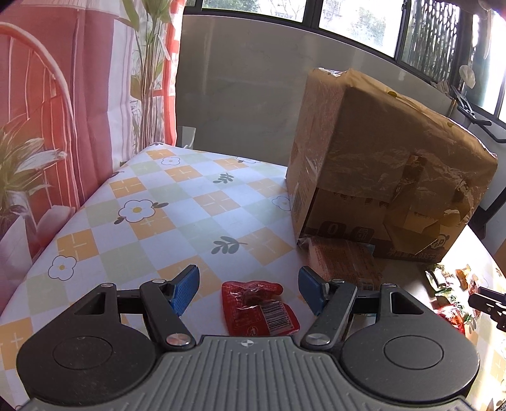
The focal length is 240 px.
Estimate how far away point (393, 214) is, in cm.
25.5
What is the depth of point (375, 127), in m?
0.205
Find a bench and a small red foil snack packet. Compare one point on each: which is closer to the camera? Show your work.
Bench: at (177, 202), depth ~ 35.1 cm
Small red foil snack packet: at (258, 308), depth ~ 21.5 cm
Comparison: 21.5 < 35.1
Closer to the camera: small red foil snack packet
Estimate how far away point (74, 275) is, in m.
0.212
